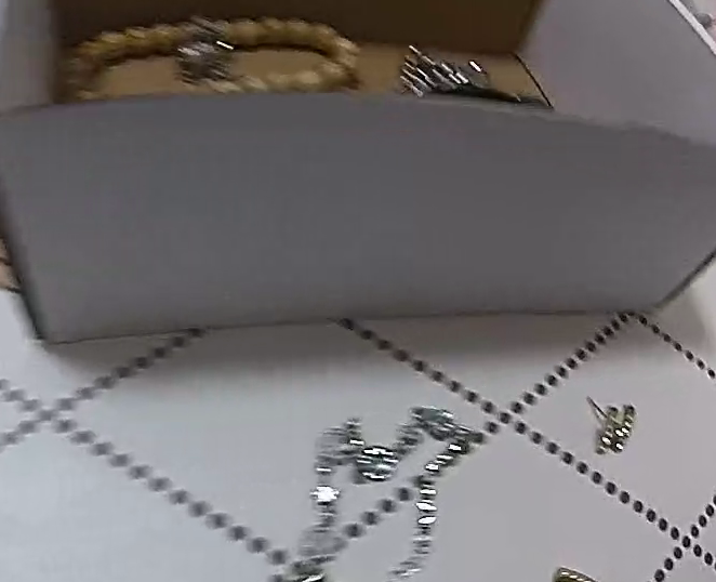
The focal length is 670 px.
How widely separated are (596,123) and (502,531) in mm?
89

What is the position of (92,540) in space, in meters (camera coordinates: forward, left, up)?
(0.119, 0.053, -0.050)

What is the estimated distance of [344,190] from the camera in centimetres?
12.1

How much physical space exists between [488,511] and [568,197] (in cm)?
7.1

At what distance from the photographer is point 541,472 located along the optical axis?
0.506 feet

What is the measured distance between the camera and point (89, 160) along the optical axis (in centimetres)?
9.9

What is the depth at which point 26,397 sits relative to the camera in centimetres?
13.2

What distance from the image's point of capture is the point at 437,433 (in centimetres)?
15.2

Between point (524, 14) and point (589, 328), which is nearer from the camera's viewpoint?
point (589, 328)

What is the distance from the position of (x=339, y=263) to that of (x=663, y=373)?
108 mm

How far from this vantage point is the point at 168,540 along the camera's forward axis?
12.3 centimetres

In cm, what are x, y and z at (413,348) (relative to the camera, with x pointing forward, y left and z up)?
(16.4, -1.4, -1.4)

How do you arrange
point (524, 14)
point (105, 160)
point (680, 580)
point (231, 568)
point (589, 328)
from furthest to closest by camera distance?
point (524, 14), point (589, 328), point (680, 580), point (231, 568), point (105, 160)

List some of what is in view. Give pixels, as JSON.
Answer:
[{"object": "chain", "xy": [350, 534]}]

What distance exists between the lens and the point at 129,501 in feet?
0.411

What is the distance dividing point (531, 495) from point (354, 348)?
0.181 ft

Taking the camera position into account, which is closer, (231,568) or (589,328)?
(231,568)

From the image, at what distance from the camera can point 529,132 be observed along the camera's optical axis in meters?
0.117
